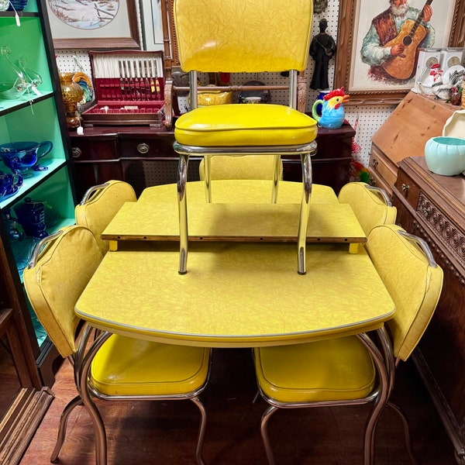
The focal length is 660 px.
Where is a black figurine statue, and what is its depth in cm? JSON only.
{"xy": [322, 56], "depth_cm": 306.2}
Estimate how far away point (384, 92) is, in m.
3.176
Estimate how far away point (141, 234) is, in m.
2.099
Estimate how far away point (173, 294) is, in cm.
195.9
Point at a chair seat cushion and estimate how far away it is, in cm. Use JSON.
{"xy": [244, 125], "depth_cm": 186.9}
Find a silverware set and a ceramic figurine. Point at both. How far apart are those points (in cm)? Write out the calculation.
Silverware set: pixel (129, 77), depth ≈ 304.9 cm
Ceramic figurine: pixel (331, 109), depth ≈ 293.0 cm
Difference across the image ≈ 93.8 cm
Depth difference = 304.9 − 293.0 = 11.9 cm
Total distance = √(difference across the image² + depth difference²) = √(93.8² + 11.9²) = 94.6 cm
